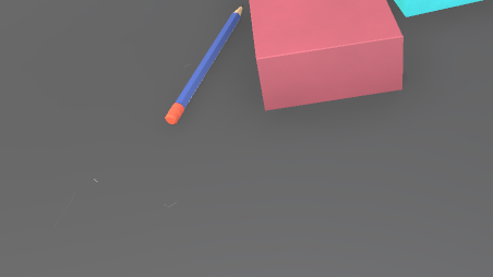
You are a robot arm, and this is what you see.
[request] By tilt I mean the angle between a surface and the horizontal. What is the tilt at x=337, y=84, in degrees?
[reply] ~90 deg
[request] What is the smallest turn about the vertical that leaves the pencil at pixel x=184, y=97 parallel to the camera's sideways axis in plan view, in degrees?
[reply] ~70 deg
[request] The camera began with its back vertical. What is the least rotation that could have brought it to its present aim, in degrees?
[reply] ~44 deg
